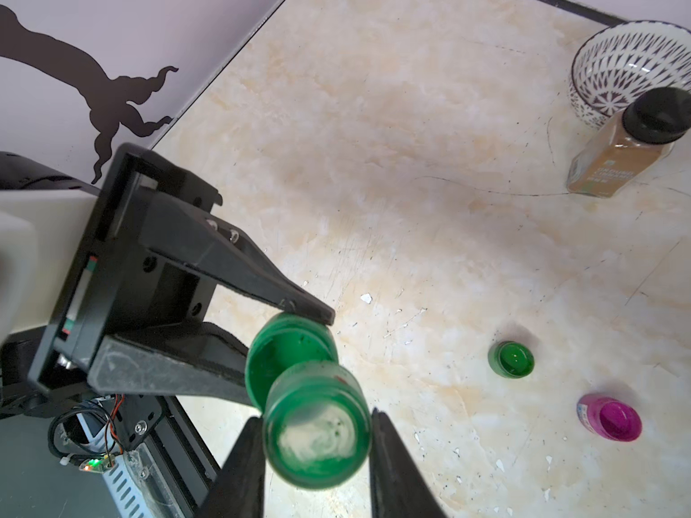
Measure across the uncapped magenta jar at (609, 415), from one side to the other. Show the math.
Real size ≈ 3.3 cm
Edges: (601, 436), (616, 399)
Apparent size = sqrt((616 - 601)^2 + (436 - 399)^2) = 40 px
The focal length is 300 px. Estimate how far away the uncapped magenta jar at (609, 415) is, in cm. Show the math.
Depth = focal length * real size / apparent size = 300 * 3.3 / 40 = 24.8 cm
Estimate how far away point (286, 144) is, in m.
0.463
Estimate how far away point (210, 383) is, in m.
0.114
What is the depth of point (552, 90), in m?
0.380
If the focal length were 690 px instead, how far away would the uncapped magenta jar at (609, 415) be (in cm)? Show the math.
Depth = focal length * real size / apparent size = 690 * 3.3 / 40 = 56.9 cm
